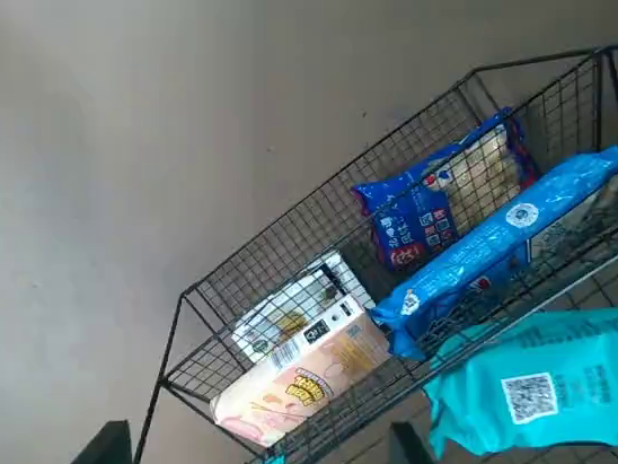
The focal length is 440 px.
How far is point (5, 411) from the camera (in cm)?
60.3
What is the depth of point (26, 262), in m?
0.566
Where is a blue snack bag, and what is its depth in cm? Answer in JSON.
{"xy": [572, 181], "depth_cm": 32.3}
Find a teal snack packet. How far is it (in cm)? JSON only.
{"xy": [562, 377], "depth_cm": 14.4}
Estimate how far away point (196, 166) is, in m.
0.535
